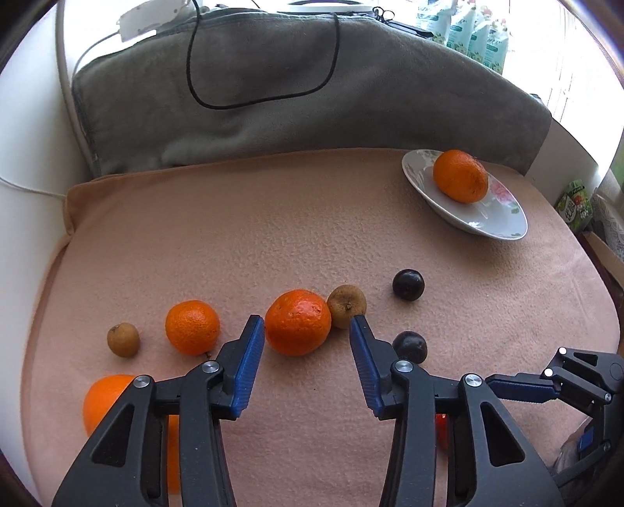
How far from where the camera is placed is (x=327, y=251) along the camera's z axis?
0.649 ft

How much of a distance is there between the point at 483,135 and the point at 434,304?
1.113 feet

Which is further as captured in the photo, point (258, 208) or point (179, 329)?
point (258, 208)

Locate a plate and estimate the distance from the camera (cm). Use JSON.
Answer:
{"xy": [480, 218], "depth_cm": 23.0}

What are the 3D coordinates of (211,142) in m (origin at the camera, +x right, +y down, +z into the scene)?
(-0.116, -0.141, 0.249)

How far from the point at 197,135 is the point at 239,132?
55 millimetres

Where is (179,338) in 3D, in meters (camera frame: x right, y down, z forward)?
(-0.076, 0.047, 0.123)

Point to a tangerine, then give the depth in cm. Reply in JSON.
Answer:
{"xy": [298, 322], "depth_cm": 12.6}

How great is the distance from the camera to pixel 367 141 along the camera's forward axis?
0.281 metres

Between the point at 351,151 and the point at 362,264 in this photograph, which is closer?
the point at 362,264

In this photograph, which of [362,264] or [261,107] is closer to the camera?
[362,264]

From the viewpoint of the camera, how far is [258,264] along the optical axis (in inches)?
7.39

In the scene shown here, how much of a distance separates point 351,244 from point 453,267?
0.324 feet

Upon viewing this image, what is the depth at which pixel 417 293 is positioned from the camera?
0.534 ft

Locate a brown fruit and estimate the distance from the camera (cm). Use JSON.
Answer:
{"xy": [346, 305], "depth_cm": 14.3}

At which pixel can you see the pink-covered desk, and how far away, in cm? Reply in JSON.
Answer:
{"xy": [273, 218], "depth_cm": 22.0}

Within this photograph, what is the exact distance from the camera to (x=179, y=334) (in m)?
0.123

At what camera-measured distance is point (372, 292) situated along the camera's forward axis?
0.574 ft

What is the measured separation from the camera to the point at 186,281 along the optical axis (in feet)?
0.570

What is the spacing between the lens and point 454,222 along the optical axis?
207 mm

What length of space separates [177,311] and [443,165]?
294 millimetres
